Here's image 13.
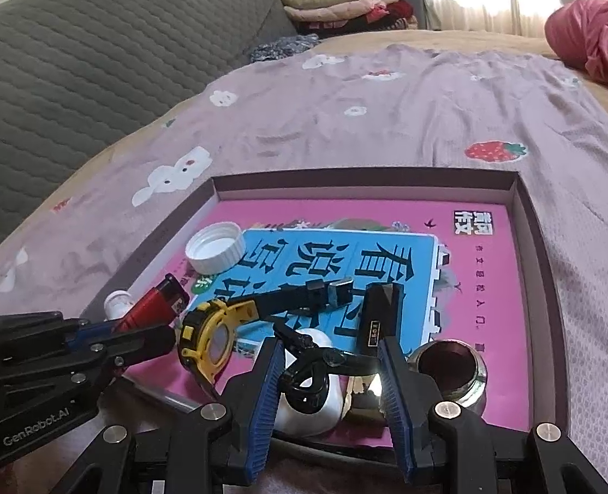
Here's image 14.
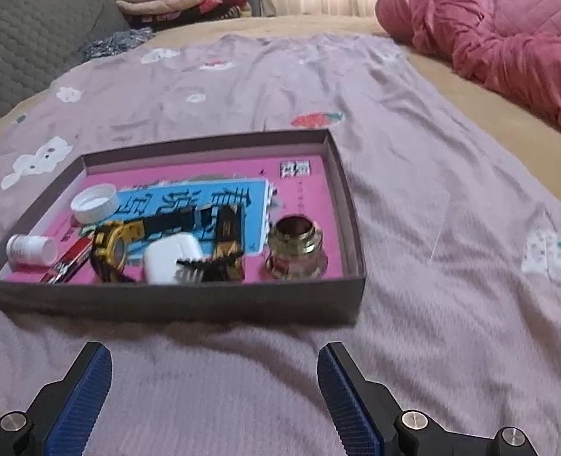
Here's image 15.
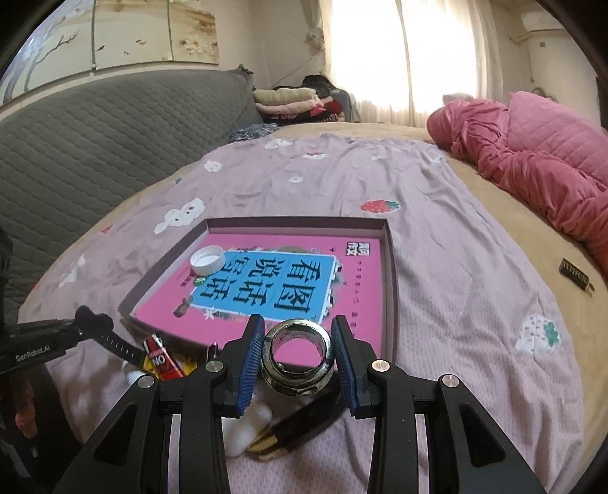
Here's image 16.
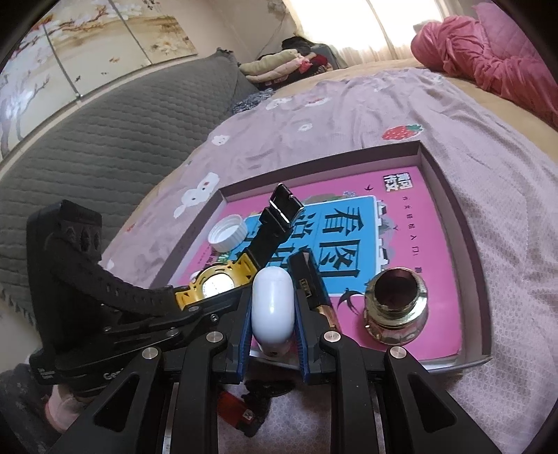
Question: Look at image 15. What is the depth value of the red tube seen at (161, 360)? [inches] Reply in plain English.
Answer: Roughly 7.2 inches from the viewpoint.

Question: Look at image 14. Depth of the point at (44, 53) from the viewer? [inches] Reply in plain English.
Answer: Depth: 39.2 inches.

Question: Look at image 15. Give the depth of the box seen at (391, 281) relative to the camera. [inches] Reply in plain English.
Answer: 8.9 inches, roughly.

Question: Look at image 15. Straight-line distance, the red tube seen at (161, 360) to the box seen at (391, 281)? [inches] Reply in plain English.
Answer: Around 9.5 inches.

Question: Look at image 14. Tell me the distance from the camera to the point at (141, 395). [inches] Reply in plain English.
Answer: The point at (141, 395) sits about 7.5 inches away.

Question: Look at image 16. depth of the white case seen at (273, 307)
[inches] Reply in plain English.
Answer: The white case seen at (273, 307) sits about 3.7 inches away.

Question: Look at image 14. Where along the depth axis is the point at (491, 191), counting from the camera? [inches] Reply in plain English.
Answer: 12.9 inches, roughly.

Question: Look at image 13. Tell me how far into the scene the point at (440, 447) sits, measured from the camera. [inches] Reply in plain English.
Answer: The depth is 2.5 inches.

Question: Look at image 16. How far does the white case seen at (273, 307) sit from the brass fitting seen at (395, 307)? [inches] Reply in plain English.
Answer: 2.4 inches or so.

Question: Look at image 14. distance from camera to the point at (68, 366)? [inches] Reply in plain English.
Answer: Depth: 8.0 inches.

